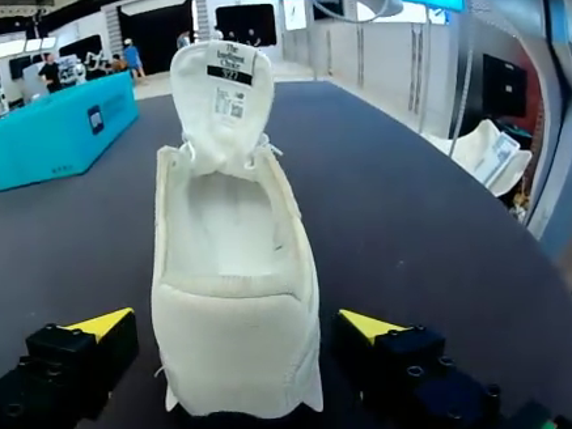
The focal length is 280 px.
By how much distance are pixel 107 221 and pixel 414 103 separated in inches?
161.12

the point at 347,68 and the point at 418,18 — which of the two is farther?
the point at 347,68

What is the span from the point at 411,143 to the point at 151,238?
0.459m

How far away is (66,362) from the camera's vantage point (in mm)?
47

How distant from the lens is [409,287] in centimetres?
21.5

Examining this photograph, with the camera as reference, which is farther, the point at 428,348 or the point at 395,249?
the point at 395,249

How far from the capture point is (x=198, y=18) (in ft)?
16.598

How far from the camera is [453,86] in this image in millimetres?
1514

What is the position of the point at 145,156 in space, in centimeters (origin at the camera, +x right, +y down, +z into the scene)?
(-23.9, -10.2, 42.7)

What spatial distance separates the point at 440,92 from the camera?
1.737 meters

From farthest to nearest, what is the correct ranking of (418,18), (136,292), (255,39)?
(255,39) > (418,18) > (136,292)

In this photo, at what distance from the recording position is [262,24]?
4.815m

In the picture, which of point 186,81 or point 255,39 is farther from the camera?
point 255,39

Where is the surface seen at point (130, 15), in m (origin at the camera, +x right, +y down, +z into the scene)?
(-3.440, -4.804, 4.512)

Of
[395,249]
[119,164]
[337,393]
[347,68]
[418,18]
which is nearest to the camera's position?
[337,393]

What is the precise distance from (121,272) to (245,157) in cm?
15.9

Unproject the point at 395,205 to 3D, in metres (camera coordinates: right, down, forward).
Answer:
(0.131, -0.009, 0.310)

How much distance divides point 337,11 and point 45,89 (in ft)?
21.151

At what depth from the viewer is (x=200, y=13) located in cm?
502.0

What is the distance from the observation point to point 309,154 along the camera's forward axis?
1.365 ft

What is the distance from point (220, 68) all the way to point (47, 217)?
324 mm

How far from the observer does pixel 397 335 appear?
78 mm

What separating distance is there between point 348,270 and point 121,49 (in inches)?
287.73
